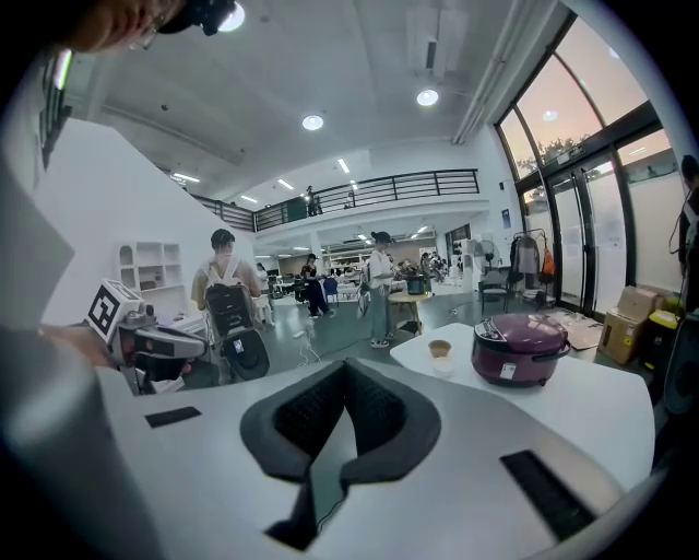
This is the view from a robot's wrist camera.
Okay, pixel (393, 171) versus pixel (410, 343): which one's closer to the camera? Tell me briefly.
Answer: Checking pixel (393, 171) against pixel (410, 343), the one with less depth is pixel (410, 343).
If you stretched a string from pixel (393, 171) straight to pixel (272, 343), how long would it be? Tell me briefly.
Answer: A string stretched from pixel (393, 171) to pixel (272, 343) would measure 5.64 meters.
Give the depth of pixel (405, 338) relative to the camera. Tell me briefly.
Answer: Pixel (405, 338) has a depth from the camera of 2.38 meters.
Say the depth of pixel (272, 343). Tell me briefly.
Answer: In this image, the depth of pixel (272, 343) is roughly 2.67 meters.
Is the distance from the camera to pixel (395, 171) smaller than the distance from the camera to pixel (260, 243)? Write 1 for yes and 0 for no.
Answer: 1
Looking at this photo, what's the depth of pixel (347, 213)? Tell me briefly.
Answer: Along the camera's viewing axis, pixel (347, 213) is 4.71 meters out.
